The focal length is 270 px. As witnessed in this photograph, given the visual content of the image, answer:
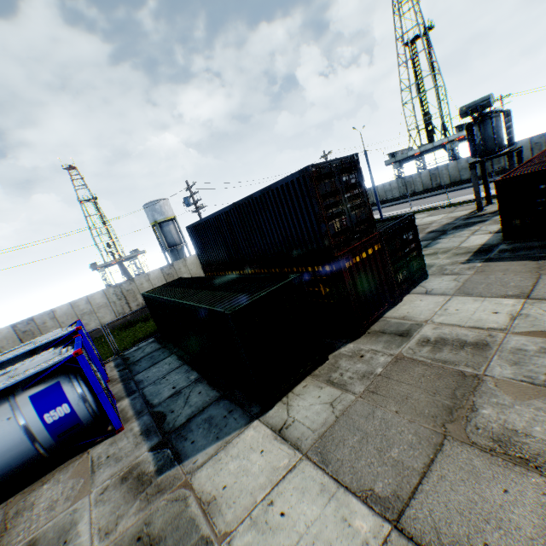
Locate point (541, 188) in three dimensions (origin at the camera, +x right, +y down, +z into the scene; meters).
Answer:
(11.51, -3.64, 11.71)

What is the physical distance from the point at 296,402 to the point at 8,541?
732 centimetres

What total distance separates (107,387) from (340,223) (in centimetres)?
1066

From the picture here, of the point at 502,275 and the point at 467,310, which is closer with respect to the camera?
the point at 467,310

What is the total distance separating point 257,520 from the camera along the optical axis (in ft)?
16.0

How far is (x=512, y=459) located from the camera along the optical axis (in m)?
4.47

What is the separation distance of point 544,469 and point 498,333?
3943 millimetres

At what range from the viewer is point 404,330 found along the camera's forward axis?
8984 millimetres

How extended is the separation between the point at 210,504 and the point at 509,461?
17.9 ft

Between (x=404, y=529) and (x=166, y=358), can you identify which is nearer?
(x=404, y=529)

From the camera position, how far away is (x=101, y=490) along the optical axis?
679cm

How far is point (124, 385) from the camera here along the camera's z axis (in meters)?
12.2

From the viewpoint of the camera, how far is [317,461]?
5.57 meters

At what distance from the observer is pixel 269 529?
4.69 m

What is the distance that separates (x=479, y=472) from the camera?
4453 millimetres

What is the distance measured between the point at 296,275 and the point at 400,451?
4.86 meters

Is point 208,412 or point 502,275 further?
point 502,275

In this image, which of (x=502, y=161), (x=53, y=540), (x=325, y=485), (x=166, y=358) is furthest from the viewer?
(x=502, y=161)

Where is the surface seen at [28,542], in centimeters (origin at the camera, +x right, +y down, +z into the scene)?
(-543, 598, 606)

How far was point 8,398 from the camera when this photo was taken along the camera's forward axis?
7652 mm

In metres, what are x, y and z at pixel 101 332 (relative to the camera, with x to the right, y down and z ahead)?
(-14.39, 4.96, 22.86)

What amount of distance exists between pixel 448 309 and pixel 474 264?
4315 mm

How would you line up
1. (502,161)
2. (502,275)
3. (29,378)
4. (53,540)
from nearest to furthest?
(53,540) → (29,378) → (502,275) → (502,161)
